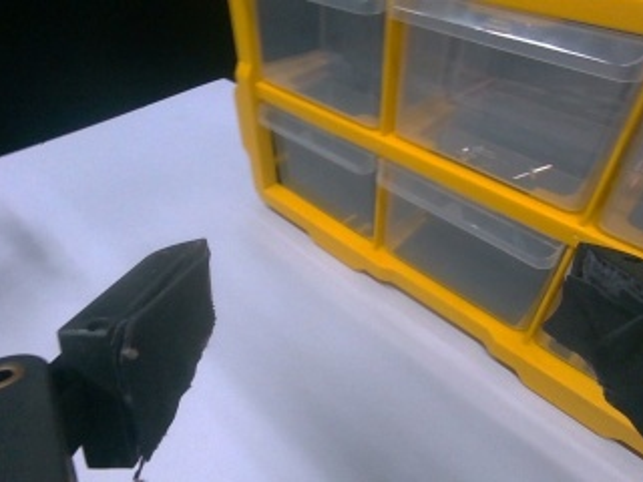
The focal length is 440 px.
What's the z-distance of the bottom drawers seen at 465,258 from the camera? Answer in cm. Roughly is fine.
27cm or so.
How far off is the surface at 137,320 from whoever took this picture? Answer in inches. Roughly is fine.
About 3in from the camera.
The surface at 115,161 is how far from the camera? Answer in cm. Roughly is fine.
48cm, roughly.
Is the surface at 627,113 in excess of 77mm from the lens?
yes
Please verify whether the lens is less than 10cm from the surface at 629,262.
yes
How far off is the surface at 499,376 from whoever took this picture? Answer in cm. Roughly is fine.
About 27cm.
